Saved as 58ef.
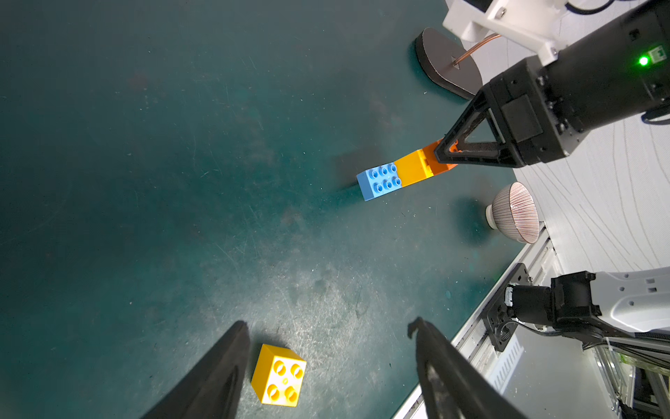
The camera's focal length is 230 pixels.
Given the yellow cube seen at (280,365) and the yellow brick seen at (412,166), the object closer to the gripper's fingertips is the yellow cube.
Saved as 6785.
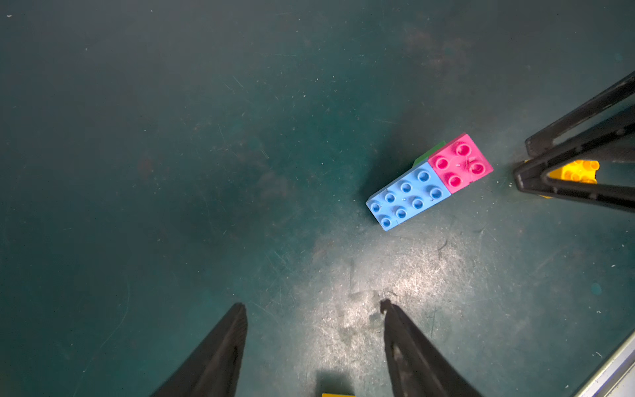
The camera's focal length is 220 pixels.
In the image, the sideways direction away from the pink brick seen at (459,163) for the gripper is left.
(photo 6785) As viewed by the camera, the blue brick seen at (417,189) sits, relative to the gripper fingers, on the right.
